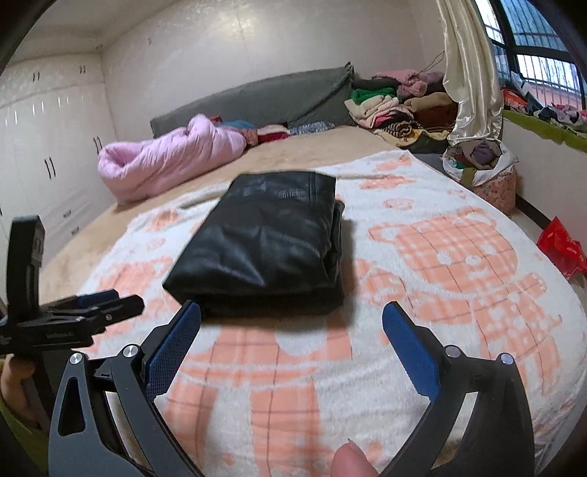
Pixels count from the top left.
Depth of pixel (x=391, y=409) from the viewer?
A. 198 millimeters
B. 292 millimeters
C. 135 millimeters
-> C
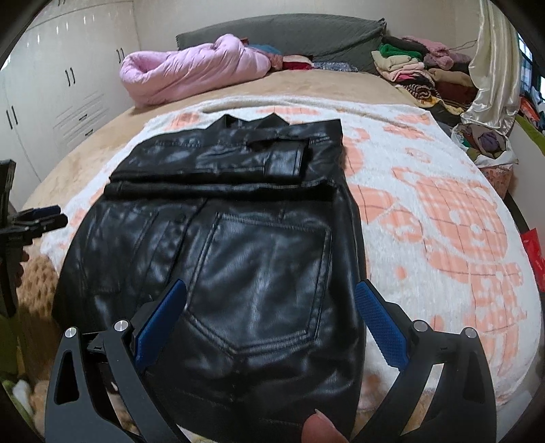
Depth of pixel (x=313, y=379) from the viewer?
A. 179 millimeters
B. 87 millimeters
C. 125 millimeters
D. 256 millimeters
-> C
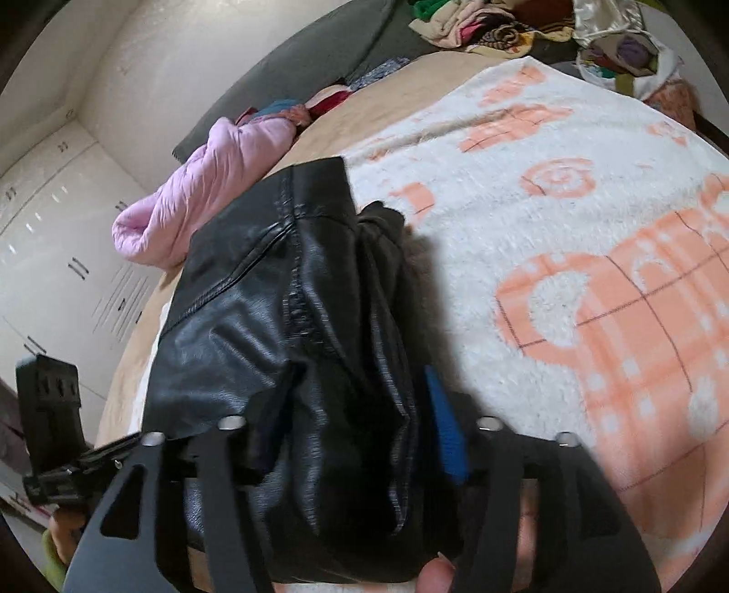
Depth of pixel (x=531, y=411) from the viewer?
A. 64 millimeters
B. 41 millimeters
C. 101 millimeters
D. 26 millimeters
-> C
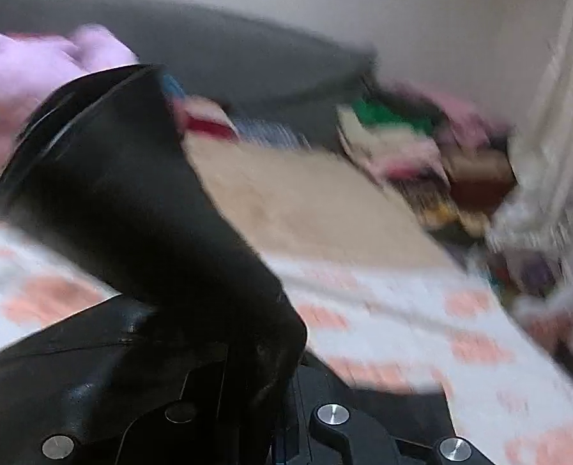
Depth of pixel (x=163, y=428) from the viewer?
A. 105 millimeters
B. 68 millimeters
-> B
